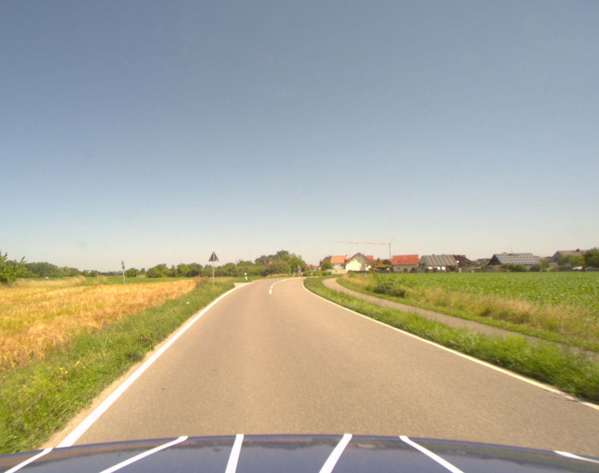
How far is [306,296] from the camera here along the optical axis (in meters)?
20.1

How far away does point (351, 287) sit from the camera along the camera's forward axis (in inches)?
1169

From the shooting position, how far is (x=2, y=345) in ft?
16.8

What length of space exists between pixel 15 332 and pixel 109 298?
283 inches

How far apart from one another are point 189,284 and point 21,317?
37.3 ft

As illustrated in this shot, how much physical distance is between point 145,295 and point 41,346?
392 inches

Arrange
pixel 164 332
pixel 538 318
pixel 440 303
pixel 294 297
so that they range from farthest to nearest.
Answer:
pixel 294 297 > pixel 440 303 > pixel 538 318 > pixel 164 332

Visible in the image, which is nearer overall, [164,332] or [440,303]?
[164,332]

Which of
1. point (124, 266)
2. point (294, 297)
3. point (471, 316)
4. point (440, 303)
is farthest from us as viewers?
point (124, 266)

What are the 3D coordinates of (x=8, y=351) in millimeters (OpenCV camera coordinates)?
(-5076, 1973, 4550)

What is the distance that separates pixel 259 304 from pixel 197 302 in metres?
2.96

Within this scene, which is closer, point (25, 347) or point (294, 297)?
point (25, 347)

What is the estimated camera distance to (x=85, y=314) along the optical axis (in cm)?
937

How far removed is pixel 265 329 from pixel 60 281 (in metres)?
26.1

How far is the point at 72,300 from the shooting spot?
1331 cm

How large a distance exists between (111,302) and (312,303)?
9.46 meters

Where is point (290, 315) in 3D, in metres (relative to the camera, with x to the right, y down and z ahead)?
(-0.42, 2.89, 11.42)

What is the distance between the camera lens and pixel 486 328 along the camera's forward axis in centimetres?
1143

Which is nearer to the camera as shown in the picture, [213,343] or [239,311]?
[213,343]

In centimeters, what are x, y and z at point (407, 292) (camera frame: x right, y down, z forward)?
(599, 333, 1981)

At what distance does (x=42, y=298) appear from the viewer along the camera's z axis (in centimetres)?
1331

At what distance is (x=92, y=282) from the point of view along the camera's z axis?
891 inches

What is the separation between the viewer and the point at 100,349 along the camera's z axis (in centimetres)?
480
